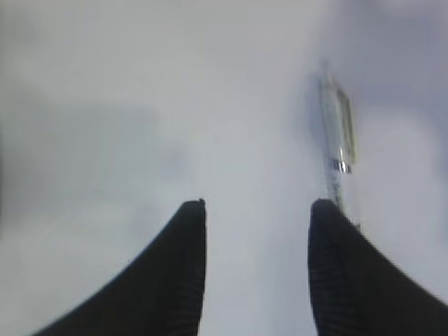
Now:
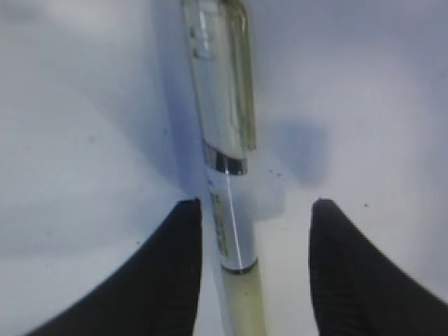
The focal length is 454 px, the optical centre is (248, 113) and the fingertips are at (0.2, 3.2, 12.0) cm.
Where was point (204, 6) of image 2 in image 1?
[331, 96]
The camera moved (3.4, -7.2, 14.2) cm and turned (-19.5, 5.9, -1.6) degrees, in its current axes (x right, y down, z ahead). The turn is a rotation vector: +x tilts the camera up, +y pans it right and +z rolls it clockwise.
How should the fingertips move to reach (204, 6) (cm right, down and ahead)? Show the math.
Same point in image 1: (331, 96)
Lens distortion: small
With the camera's turn undone = (331, 96) rotated by (19.5, -5.9, 1.6) degrees = (290, -64)
Shift in x = 290 - 204 = 86 px
Pixels from centre = 290 - 248 = 42 px
Depth = (focal length * move right - pixels from centre * move ahead) / shift = (454 * 3.4 - 42 * 14.2) / 86 = (1543.6 - 596.4) / 86 = 947.2 / 86 = 11.0 cm
Right of the camera = (x - centre x) * depth / focal length = (204 - 248) * 11.0 / 454 = -1.1 cm
Down from the camera = (y - centre y) * depth / focal length = (6 - 113) * 11.0 / 454 = -2.6 cm
Offset = (right, down, depth) - fingertips = (-1.1, -2.6, 11.0) - (0.2, 3.2, 12.0) = (-1.3, -5.8, -1.0) cm
Between the fingers? no
